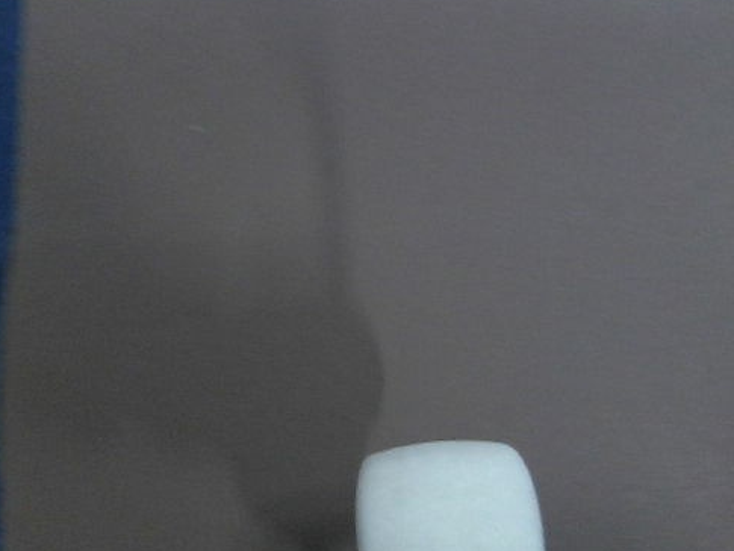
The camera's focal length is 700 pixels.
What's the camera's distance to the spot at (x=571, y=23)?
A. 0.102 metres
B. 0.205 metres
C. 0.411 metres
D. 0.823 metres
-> B
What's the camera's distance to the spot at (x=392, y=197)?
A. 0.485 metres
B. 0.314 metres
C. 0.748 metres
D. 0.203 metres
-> D
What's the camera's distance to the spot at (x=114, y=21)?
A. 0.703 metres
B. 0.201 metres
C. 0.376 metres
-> B
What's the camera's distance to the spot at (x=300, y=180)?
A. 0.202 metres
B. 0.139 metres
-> A
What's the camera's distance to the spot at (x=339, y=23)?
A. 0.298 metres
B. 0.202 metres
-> B
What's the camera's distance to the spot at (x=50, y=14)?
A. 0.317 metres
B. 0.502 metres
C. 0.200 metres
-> C
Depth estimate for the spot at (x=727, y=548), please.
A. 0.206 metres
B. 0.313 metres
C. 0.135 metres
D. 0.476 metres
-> A
